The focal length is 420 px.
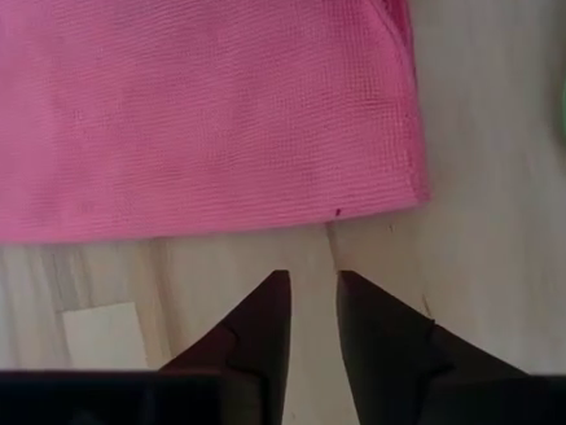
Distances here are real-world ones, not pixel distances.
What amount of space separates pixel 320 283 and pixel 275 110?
0.07 metres

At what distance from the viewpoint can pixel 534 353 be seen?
148 millimetres

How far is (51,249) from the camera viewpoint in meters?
0.20

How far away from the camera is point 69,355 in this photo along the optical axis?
0.20 metres

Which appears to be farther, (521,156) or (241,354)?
(521,156)

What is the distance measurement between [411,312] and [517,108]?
0.10 m

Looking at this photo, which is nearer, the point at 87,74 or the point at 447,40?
the point at 447,40

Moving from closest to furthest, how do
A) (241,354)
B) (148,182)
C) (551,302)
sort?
(241,354), (551,302), (148,182)

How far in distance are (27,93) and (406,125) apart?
0.17m

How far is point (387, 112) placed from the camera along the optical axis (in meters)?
0.15

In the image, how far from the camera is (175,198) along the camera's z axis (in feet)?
0.59

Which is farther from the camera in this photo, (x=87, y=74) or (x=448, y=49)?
(x=87, y=74)

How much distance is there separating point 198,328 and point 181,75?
10.8cm

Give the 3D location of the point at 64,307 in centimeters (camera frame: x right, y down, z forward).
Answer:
(-10.5, 4.6, 20.0)

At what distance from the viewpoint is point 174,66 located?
17.6cm

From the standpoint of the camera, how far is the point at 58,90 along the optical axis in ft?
0.64

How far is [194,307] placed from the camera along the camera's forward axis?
182 mm

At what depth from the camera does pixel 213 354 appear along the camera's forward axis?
63 millimetres

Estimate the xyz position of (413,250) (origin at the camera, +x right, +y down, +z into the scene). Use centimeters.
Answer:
(4.9, 1.4, 15.7)

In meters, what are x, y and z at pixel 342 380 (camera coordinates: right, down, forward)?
(0.024, 0.067, 0.166)

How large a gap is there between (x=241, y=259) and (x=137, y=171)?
0.06 meters

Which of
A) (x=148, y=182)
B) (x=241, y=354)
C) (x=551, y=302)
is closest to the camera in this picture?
(x=241, y=354)

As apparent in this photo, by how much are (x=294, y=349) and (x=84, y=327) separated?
0.10 metres
